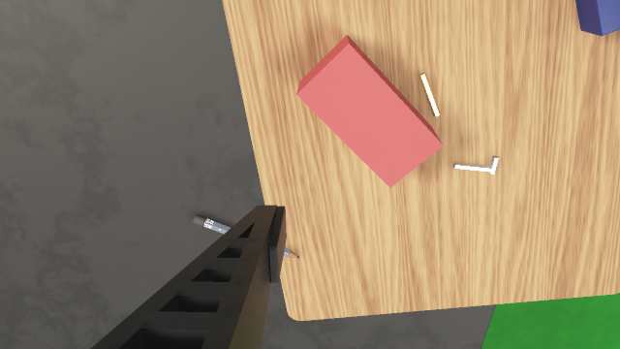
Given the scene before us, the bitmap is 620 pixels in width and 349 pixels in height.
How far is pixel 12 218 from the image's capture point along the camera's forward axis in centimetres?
47.1

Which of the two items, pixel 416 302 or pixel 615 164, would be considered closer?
pixel 615 164

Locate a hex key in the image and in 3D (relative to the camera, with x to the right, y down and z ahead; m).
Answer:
(479, 167), at (0.151, -0.006, 0.419)

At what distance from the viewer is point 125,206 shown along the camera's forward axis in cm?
46.0

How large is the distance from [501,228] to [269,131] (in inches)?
9.41

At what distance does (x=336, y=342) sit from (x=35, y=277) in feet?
1.09

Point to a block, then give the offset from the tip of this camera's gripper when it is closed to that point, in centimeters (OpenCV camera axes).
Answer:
(368,112), offset (1.0, -5.8, 25.4)

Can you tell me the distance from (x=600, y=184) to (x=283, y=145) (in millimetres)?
290

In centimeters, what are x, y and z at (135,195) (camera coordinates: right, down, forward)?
(-16.9, 2.0, 45.4)

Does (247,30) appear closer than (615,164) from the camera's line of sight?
Yes

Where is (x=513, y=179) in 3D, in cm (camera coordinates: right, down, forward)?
(18.6, 0.5, 42.8)

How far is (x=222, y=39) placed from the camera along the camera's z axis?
0.39 meters

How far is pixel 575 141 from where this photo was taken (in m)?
0.41

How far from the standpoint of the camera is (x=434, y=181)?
43.3 cm

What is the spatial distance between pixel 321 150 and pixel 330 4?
0.12 meters

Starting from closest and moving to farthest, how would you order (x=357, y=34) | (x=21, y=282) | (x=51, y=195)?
(x=357, y=34)
(x=51, y=195)
(x=21, y=282)

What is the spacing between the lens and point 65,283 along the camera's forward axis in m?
0.50

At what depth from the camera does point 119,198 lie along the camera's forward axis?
456 millimetres

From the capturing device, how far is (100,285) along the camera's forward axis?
501 mm
